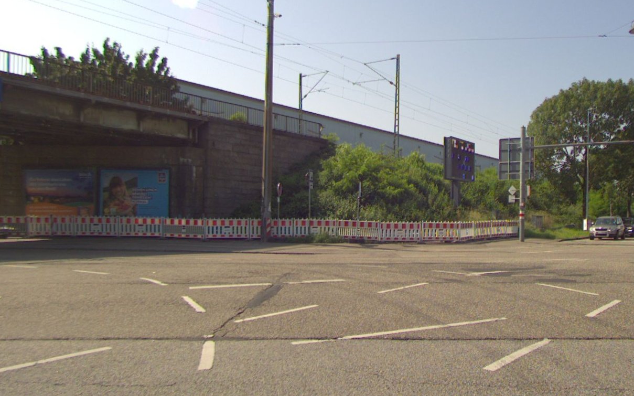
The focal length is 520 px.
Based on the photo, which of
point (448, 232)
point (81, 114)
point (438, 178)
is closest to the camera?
point (81, 114)

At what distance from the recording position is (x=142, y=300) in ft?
27.4

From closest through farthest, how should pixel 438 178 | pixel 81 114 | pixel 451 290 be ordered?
pixel 451 290, pixel 81 114, pixel 438 178

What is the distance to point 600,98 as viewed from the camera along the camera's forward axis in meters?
40.4

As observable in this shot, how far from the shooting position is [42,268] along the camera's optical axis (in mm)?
13194

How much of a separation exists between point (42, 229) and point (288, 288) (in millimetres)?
22311

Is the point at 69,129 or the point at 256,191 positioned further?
the point at 256,191

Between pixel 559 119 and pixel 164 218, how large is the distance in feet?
110

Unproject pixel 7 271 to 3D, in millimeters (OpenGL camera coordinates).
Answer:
(-6872, -1598, -12414)

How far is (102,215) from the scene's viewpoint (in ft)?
88.8

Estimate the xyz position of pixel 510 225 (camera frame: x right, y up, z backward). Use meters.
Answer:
(12.23, -1.66, -31.78)

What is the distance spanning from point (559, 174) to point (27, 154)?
37.6m

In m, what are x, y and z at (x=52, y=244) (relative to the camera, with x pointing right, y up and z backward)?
(-10.64, -1.84, -22.32)

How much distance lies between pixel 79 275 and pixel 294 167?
22428 millimetres

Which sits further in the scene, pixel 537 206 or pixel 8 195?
pixel 537 206

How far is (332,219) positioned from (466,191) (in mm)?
15009

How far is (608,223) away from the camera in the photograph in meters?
32.8

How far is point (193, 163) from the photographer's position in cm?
2842

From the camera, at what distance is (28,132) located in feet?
94.6

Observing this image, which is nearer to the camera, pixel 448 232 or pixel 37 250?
pixel 37 250

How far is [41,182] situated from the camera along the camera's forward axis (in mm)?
28817

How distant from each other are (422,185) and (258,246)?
48.4ft

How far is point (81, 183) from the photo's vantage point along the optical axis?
93.9ft
